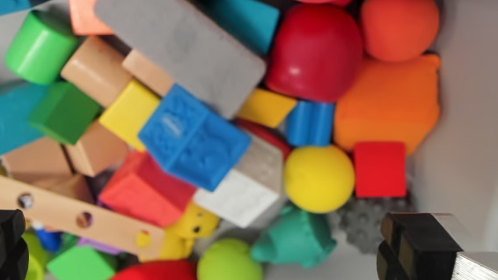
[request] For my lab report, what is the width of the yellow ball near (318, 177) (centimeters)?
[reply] 6.0 centimetres
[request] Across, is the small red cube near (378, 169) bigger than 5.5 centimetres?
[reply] no
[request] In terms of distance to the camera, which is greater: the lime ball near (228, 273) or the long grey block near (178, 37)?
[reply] the lime ball
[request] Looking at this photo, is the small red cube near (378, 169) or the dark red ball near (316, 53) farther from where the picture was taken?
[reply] the small red cube
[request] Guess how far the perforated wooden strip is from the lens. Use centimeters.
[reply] 36.7 centimetres
